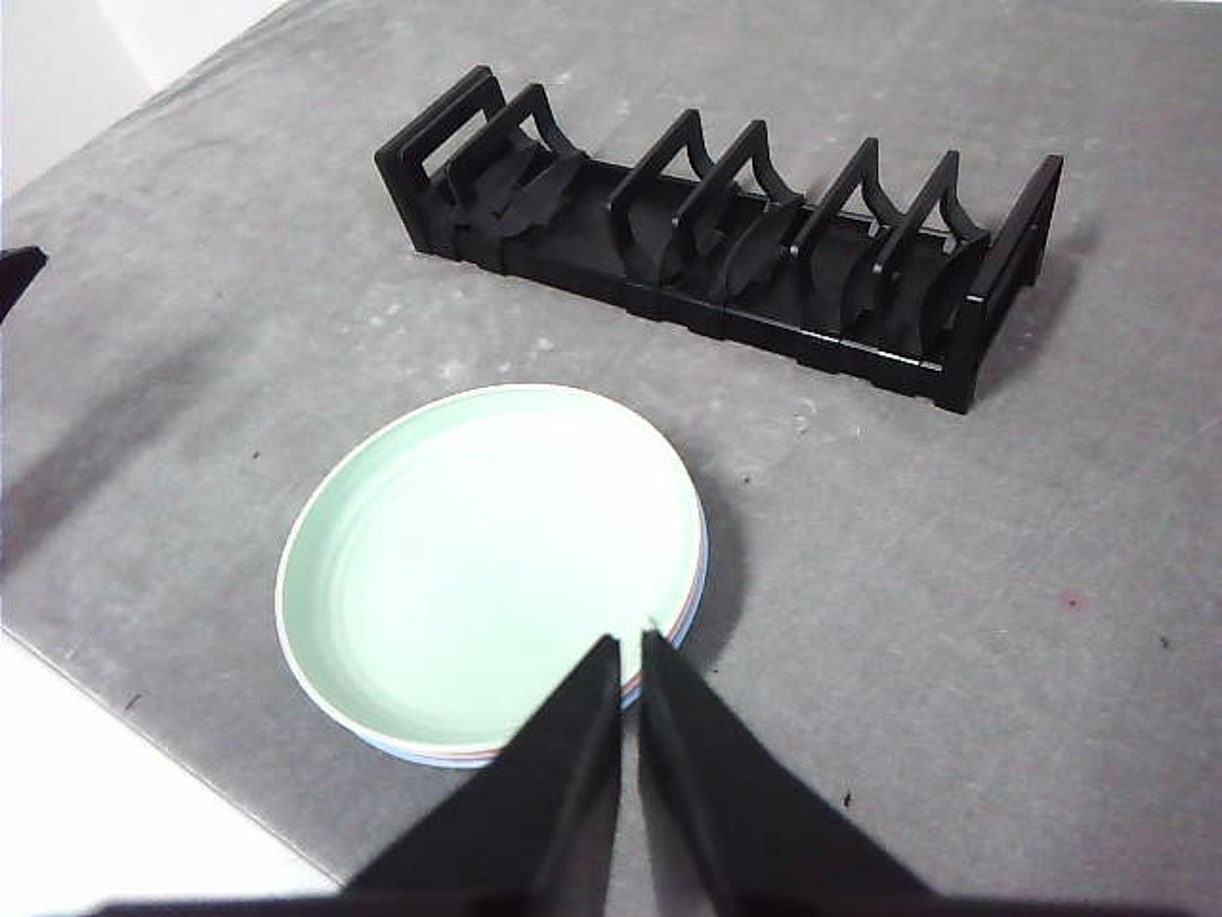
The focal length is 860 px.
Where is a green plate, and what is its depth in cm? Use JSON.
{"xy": [516, 524], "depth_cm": 44.7}
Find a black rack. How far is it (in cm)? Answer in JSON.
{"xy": [881, 297], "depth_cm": 43.4}
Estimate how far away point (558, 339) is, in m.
0.546
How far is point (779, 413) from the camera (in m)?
0.475
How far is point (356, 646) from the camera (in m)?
0.412
